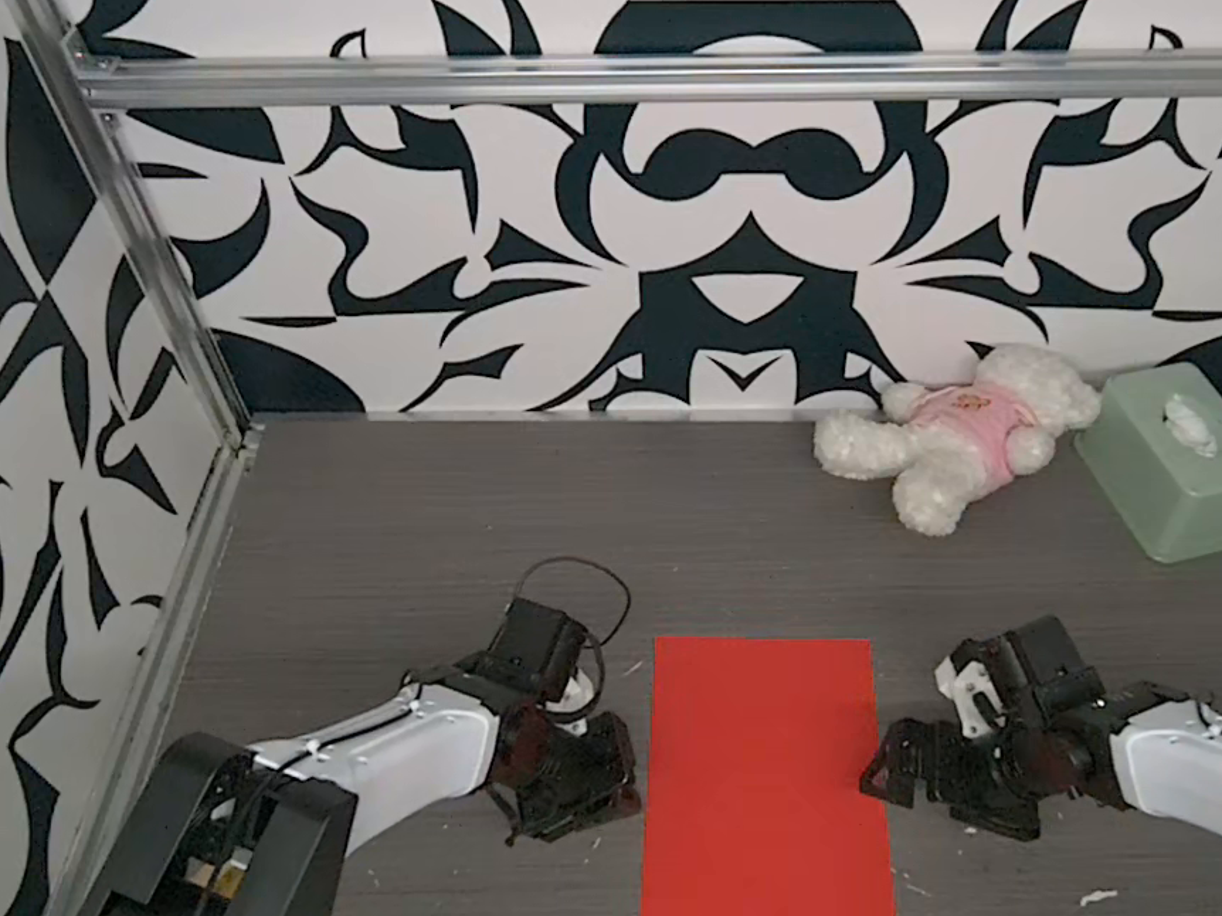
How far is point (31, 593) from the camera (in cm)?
91.0
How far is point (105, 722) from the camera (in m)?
1.030
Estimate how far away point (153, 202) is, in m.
1.038
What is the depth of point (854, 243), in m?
1.094
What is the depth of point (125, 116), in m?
0.971
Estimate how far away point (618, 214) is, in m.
1.068
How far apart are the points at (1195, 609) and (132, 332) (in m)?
1.099
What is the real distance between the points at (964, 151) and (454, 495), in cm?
64.7
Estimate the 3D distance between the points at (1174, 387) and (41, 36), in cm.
110.3
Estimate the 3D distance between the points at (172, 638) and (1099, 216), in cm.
102.4
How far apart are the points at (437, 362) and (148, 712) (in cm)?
46.6
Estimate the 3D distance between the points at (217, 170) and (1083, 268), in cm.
86.6
